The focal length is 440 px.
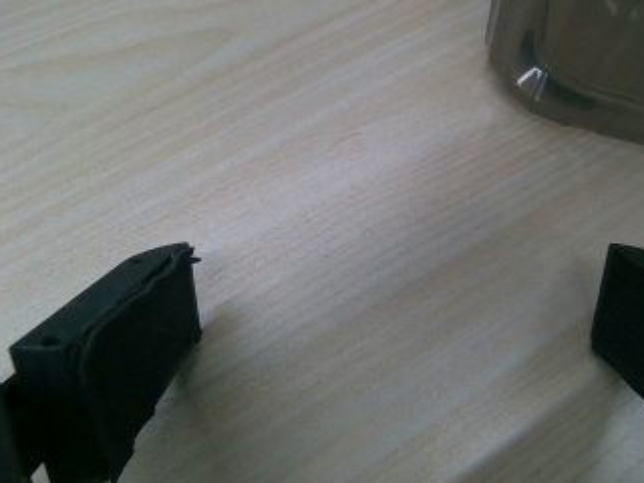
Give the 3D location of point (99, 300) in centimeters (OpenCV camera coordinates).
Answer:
(-3.4, 0.9, 7.0)

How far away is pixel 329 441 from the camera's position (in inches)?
3.57

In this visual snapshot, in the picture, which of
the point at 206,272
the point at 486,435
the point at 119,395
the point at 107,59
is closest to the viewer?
the point at 119,395

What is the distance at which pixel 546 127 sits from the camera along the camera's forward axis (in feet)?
0.40

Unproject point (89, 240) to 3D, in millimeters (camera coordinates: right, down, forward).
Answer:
(-59, 0, 116)

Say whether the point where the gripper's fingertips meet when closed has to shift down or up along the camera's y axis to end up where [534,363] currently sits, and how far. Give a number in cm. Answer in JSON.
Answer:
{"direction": "down", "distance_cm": 2.0}

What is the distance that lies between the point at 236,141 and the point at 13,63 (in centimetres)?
8.2

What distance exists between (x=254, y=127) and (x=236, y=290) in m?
0.05

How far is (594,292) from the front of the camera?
0.10 meters

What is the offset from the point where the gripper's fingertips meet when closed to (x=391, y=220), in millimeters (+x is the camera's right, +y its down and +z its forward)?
(-1, -13, 0)

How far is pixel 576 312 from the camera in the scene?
98 millimetres

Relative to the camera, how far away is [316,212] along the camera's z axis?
0.378 feet

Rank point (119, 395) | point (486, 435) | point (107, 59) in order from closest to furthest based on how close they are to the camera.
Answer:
point (119, 395)
point (486, 435)
point (107, 59)

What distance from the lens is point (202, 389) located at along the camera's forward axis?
0.10m

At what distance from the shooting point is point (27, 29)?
0.15 metres

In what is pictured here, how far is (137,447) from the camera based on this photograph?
93 millimetres

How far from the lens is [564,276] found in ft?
0.34

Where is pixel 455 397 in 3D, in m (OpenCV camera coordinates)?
(0.029, 0.034, 0.092)

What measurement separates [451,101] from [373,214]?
4.6 centimetres

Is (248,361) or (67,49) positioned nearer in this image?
(248,361)

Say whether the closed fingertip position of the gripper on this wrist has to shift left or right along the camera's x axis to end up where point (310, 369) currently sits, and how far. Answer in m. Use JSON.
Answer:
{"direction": "left", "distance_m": 0.021}

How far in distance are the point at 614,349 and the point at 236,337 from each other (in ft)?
0.26

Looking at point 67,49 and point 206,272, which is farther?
point 67,49

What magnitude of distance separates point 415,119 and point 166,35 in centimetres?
8.8

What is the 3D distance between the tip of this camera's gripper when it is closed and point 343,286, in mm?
16

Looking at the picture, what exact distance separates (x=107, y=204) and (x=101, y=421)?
72mm
